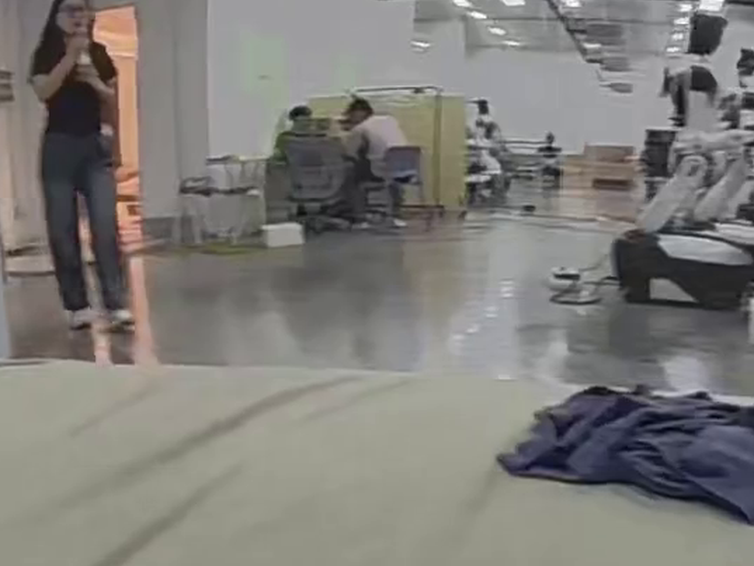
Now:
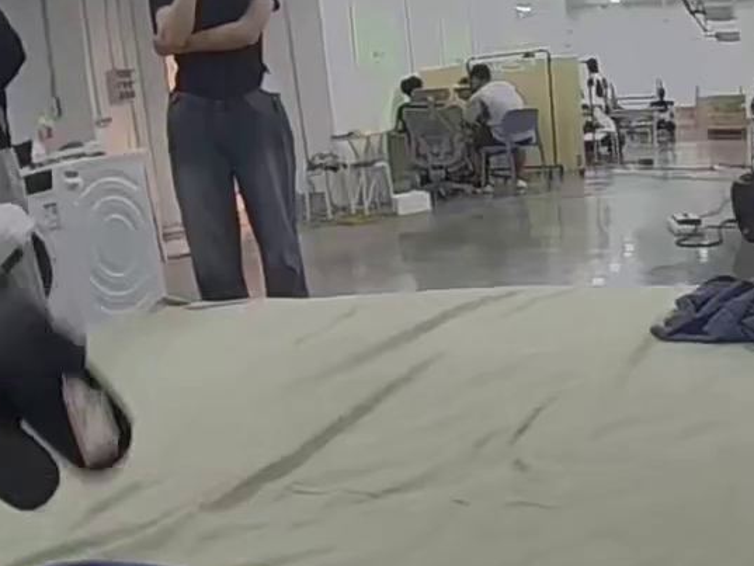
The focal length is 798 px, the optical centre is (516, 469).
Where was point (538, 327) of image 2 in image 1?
[360, 440]
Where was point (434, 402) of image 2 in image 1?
out of view
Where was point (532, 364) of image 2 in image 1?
[340, 504]
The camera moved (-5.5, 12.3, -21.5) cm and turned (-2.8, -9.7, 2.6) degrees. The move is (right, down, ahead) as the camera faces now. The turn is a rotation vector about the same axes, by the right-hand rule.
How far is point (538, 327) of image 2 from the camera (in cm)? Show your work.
Match in image 1: (360, 440)
Lens distortion: small
With the camera's turn undone = (360, 440) rotated by (2.8, 9.7, -2.6) degrees = (495, 406)
Parallax in y = 406 - 327 = 79 px
Pixels from centre = 406 - 469 = -63 px
Depth = (focal length * move down - pixels from centre * move ahead) / parallax = (798 * 12.3 - (-63) * (-21.5)) / 79 = (9815.4 - 1354.5) / 79 = 8460.9 / 79 = 107.1 cm
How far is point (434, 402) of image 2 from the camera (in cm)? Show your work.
Match in image 1: out of view, so can't triangulate
Depth by eye ≈ 81.9 cm
